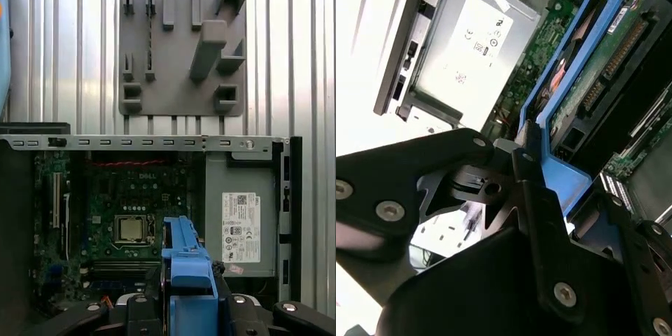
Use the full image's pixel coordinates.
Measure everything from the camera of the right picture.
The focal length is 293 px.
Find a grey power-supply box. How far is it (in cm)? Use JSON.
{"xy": [442, 65], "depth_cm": 27.3}
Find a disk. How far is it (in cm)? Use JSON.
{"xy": [596, 81], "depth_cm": 12.8}
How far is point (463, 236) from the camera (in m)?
0.572
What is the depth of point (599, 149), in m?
0.140
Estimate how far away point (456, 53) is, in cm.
26.7
